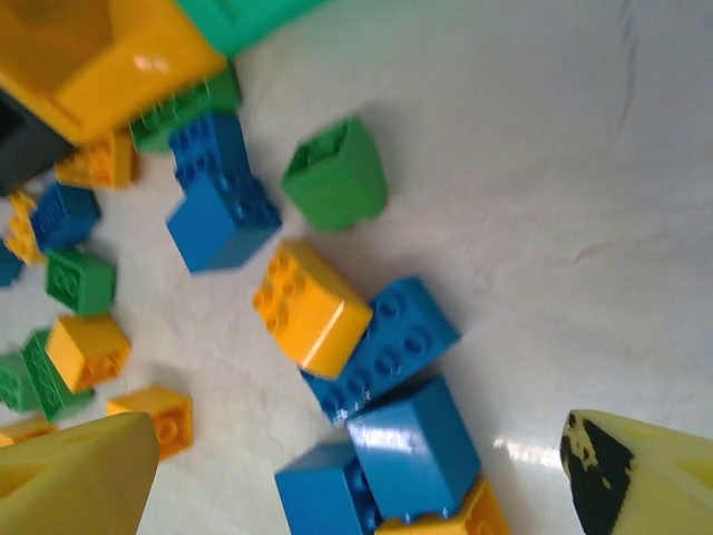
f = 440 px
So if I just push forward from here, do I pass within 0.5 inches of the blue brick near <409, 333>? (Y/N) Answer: N.
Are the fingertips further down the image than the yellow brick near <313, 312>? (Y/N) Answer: Y.
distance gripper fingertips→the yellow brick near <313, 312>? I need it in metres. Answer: ~0.076 metres.
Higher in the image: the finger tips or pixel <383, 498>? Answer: The finger tips.
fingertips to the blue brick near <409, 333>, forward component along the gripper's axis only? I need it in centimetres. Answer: ~6.6 centimetres.
